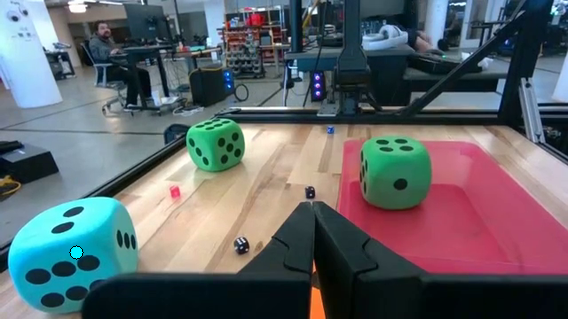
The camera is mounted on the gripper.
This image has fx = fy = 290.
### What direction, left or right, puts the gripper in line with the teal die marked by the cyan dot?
Left.

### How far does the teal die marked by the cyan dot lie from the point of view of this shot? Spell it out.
Two hundred forty-four millimetres.

